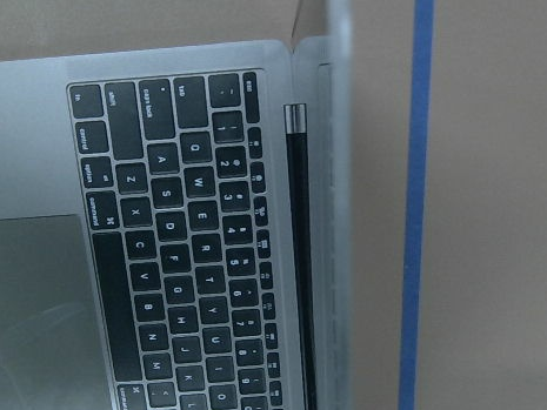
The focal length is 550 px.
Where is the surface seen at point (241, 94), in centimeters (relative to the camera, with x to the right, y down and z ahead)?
(-1.6, -5.7, 28.6)

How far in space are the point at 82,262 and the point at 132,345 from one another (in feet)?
0.182

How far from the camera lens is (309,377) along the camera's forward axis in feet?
1.023

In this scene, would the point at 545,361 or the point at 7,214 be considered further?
the point at 545,361

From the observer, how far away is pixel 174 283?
0.302 metres

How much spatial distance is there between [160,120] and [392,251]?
5.96 inches

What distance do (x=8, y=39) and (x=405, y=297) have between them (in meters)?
0.262

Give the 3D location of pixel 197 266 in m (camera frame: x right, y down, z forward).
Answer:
(-0.042, 0.034, 0.301)

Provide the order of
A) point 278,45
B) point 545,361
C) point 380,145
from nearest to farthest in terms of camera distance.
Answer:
point 278,45 → point 380,145 → point 545,361

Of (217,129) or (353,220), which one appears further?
(353,220)

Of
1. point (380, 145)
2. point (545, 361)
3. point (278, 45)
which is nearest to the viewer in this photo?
point (278, 45)

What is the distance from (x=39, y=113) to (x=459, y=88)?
22.5cm

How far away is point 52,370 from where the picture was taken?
31.8 cm

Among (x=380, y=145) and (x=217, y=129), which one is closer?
(x=217, y=129)

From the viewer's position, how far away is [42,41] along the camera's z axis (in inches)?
11.45

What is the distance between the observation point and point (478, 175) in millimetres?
311

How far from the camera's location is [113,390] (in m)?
0.317

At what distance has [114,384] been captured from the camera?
0.316 meters

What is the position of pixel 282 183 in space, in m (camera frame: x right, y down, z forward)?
(0.005, -0.011, 0.293)

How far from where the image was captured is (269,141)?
290 millimetres

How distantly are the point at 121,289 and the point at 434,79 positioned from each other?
0.681ft

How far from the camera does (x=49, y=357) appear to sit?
1.038 feet

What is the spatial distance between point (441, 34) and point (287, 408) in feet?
0.746
